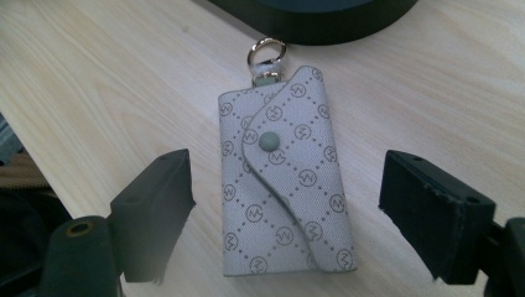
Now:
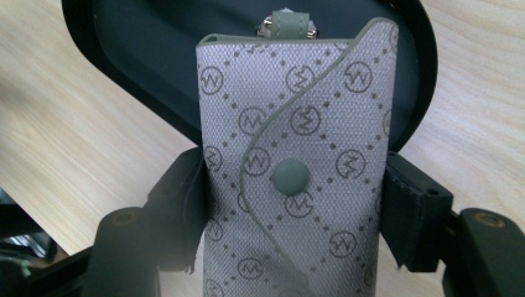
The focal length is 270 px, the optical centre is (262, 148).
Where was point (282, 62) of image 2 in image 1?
moved
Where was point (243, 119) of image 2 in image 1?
moved
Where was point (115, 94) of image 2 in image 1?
out of view
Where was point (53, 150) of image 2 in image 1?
[45, 26]
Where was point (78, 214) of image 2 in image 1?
[45, 86]
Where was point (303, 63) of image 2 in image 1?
moved
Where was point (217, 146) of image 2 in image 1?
moved
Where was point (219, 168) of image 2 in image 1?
moved
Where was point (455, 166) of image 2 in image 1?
[476, 18]
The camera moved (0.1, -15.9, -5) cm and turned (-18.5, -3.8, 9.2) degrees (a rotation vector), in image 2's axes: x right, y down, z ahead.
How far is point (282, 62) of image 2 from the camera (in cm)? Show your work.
Match in image 1: it moved, so can't triangulate
Depth ≈ 6.9 cm
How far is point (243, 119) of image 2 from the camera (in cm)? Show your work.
Match in image 1: it moved, so can't triangulate
Depth ≈ 7.2 cm
